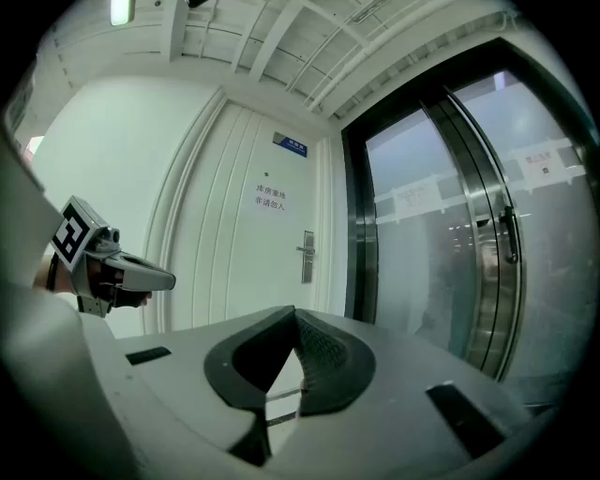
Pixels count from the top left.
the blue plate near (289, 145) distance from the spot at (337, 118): 0.90 m
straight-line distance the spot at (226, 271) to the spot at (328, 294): 0.65 m
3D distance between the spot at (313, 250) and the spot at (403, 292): 0.67 m
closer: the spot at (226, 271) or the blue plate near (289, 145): The spot at (226, 271)
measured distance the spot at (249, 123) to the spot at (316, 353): 1.13 m
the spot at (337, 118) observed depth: 1.27 m
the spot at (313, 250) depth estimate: 0.92 m
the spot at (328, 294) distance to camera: 0.90 m
